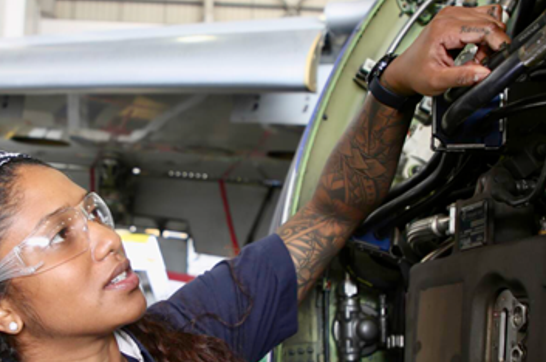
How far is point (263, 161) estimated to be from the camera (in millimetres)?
4068

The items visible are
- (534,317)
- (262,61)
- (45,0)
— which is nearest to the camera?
(534,317)

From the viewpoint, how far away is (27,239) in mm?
1000

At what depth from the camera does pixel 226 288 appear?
1.36 m

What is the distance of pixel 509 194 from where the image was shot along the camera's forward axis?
114cm

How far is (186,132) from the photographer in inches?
140

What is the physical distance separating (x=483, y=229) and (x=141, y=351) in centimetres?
58

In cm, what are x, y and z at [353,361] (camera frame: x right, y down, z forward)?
(17, 38, 147)

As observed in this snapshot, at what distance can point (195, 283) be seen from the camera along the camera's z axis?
1.39 m

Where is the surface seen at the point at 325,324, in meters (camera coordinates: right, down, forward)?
(0.11, 0.31, 1.52)

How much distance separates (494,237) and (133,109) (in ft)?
7.75

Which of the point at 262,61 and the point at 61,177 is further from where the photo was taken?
the point at 262,61

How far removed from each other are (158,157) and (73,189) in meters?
3.08

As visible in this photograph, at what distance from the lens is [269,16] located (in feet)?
48.9

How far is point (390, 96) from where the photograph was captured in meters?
1.27

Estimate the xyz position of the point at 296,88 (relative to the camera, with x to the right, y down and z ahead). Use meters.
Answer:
(0.08, -0.34, 2.72)

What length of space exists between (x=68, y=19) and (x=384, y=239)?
48.4ft

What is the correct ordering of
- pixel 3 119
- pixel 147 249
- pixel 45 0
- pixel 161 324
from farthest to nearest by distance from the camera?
pixel 45 0
pixel 147 249
pixel 3 119
pixel 161 324

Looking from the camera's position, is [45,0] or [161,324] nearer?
[161,324]

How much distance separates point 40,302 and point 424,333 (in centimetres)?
61

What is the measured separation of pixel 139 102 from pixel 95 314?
2.23m

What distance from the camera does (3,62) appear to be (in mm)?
2952

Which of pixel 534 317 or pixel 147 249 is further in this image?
pixel 147 249
